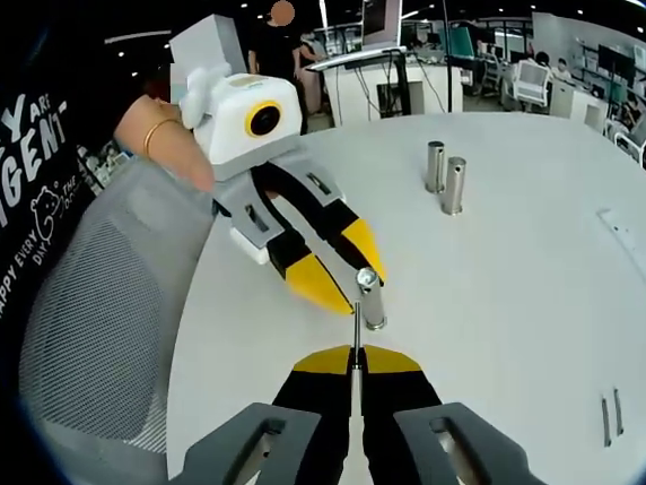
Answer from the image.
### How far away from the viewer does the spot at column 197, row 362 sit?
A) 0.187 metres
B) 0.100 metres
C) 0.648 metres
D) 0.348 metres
A

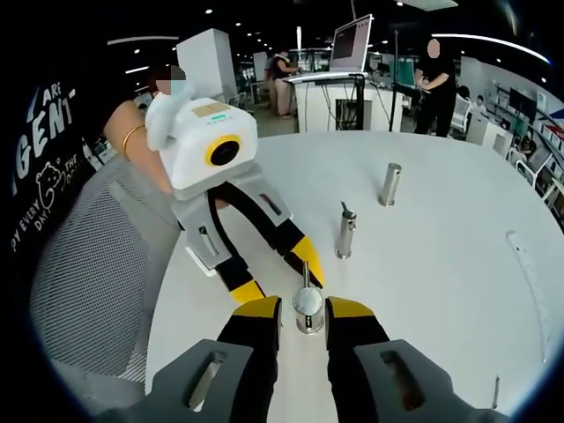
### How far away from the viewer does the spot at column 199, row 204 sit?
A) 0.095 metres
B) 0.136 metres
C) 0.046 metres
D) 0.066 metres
B

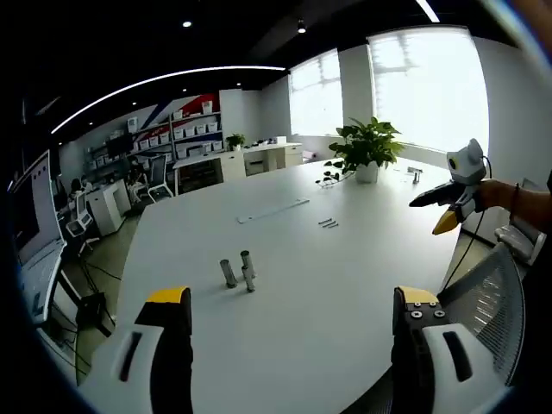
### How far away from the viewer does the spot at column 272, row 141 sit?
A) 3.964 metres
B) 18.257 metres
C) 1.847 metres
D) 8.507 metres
A

